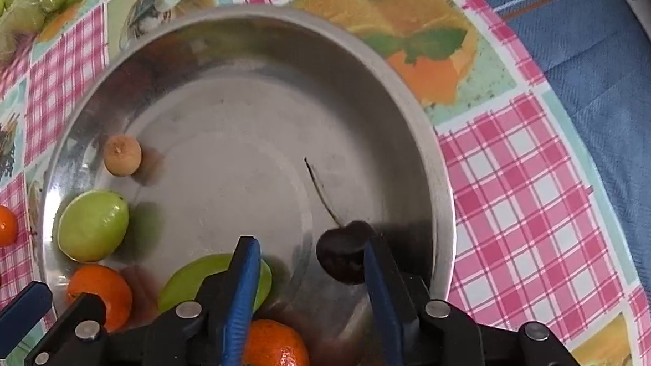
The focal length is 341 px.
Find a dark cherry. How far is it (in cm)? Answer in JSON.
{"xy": [342, 259], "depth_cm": 13.3}
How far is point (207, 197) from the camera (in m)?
0.177
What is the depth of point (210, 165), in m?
0.182
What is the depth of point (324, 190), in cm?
16.2
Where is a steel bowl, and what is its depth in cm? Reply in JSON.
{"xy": [255, 23], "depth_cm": 16.6}
